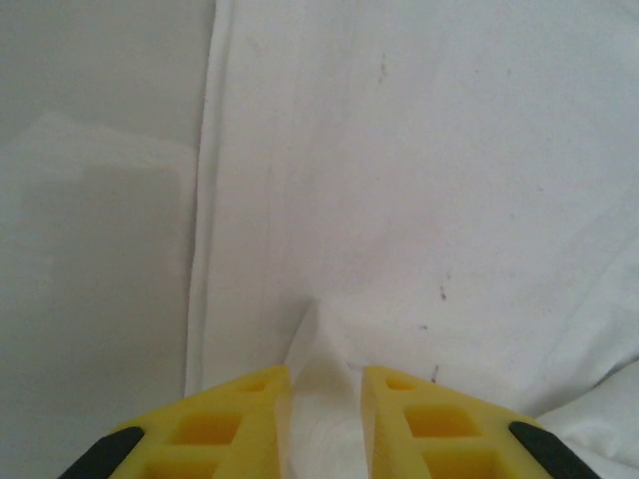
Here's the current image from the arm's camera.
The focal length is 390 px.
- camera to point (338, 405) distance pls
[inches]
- 4.6in.
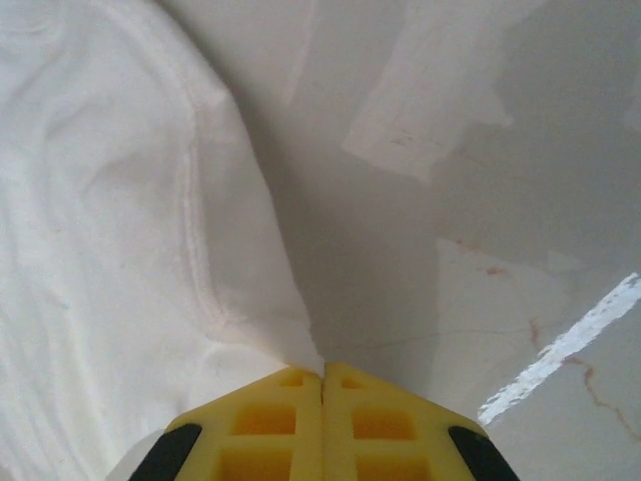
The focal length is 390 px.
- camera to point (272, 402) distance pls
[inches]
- 2.8in.
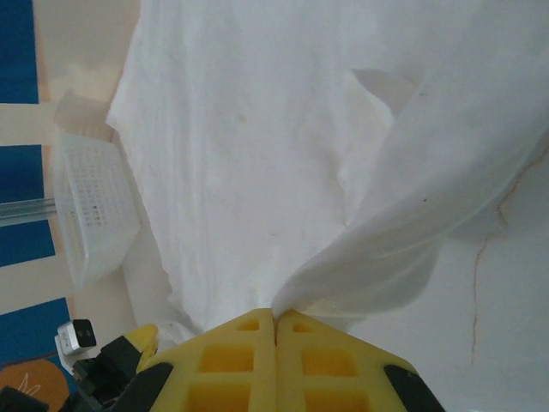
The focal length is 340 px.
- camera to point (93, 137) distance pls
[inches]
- 26.9in.
